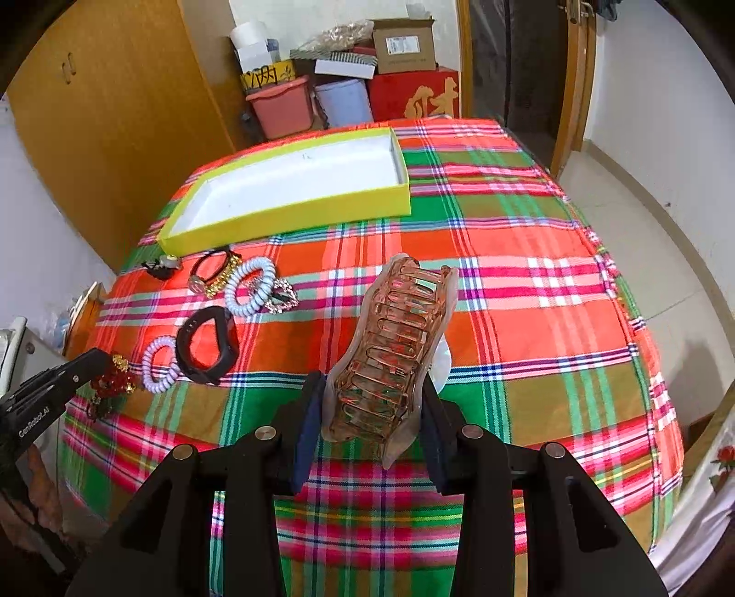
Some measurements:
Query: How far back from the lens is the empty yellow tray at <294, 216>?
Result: Roughly 240 millimeters.
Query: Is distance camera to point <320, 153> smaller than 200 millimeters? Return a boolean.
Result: False
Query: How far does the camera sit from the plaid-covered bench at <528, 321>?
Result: Roughly 170 millimeters.
